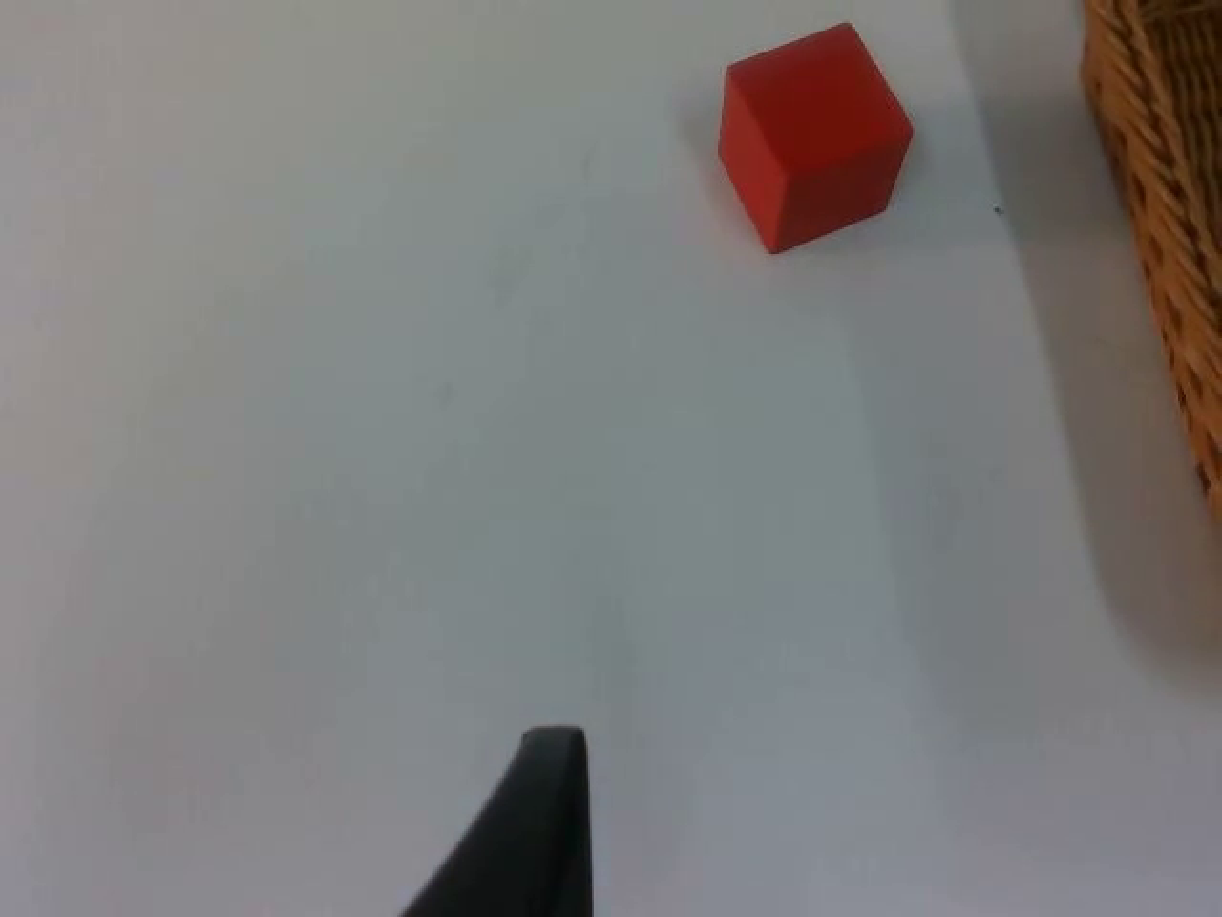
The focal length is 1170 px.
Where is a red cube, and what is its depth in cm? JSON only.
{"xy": [816, 132], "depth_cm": 39.0}
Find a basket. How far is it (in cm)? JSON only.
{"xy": [1152, 62], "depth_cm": 37.4}
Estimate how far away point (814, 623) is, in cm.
37.9
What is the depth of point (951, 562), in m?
0.385
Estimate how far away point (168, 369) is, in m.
0.416
